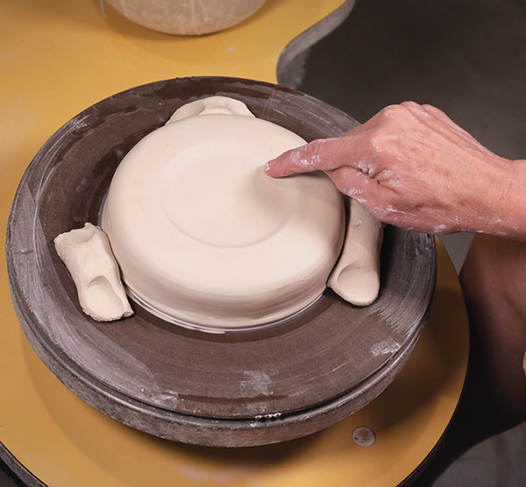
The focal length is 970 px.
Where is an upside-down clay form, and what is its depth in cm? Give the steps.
Pixel: (221, 220)
Edges: (123, 160), (324, 286)
Apparent size = √((324 − 123)² + (286 − 160)²) = 237 px
Real size ≈ 18.0 cm
Depth = focal length × real size ÷ apparent size = 970 × 18.0 ÷ 237 = 73.7 cm
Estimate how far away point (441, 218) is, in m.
0.715
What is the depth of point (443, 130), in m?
0.723
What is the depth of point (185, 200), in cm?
73.6
